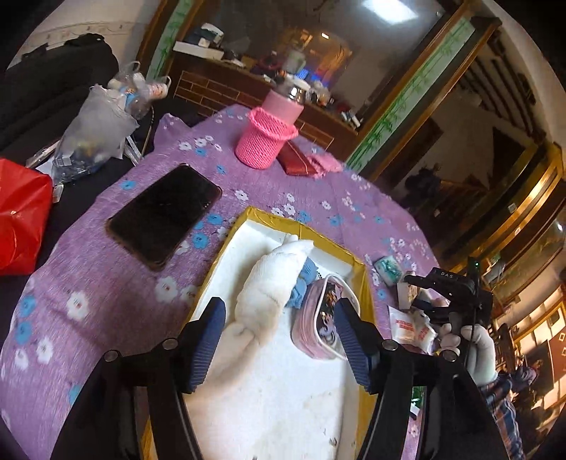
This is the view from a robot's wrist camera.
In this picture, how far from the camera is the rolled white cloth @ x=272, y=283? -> about 19.4 centimeters
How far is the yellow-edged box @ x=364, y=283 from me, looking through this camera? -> about 27.7 centimeters
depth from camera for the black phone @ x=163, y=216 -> about 21.2 centimeters
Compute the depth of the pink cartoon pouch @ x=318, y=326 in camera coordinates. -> about 20.5 centimeters
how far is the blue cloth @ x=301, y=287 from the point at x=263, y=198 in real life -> about 17.5 centimeters
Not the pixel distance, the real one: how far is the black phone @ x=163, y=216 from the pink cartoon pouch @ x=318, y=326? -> about 20.1 centimeters
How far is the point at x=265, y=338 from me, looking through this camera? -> about 17.6 centimeters
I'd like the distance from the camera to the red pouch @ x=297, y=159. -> about 46.4 centimeters
